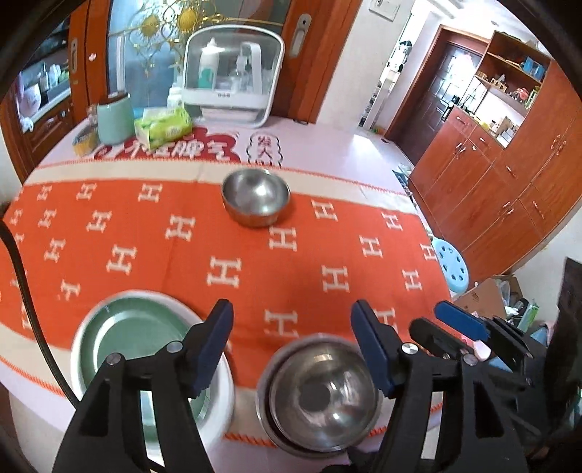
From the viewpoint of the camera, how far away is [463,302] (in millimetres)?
1180

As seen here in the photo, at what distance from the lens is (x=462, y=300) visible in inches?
46.81

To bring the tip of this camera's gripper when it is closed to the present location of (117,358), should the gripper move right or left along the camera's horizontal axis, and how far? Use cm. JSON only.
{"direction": "left", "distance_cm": 6.9}

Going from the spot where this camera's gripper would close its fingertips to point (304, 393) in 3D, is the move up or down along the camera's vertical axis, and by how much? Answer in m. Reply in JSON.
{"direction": "down", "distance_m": 0.125}

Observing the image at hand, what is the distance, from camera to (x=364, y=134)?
2.636 metres

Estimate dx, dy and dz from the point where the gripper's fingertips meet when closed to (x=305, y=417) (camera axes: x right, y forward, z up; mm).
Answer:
(17, 57, -146)

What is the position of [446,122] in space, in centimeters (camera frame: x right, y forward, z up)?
(144.4, 143.8, 114.7)

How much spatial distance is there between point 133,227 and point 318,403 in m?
0.373

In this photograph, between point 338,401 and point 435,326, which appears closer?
point 435,326

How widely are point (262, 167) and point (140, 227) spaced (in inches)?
11.02

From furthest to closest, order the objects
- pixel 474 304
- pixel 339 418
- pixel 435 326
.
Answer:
pixel 474 304
pixel 339 418
pixel 435 326

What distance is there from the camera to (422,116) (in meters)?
2.220

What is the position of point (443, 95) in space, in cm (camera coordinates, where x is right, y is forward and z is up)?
(190.3, 178.6, 187.7)

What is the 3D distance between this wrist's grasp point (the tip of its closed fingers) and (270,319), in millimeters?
169

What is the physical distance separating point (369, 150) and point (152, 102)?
774mm

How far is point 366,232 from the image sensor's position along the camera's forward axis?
16.90 inches

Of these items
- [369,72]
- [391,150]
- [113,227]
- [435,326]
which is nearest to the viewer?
[435,326]

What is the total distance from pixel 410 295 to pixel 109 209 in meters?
0.580

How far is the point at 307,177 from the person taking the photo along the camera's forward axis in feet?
1.584

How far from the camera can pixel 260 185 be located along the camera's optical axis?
364 mm

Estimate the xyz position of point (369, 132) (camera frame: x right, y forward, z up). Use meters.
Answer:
(1.145, 2.760, 1.639)

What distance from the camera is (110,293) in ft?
0.781

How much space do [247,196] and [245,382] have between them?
0.912 ft

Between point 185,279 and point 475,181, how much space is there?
194.2cm

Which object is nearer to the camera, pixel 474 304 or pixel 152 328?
pixel 152 328

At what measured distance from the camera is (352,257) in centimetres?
38.3

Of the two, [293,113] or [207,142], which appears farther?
[293,113]
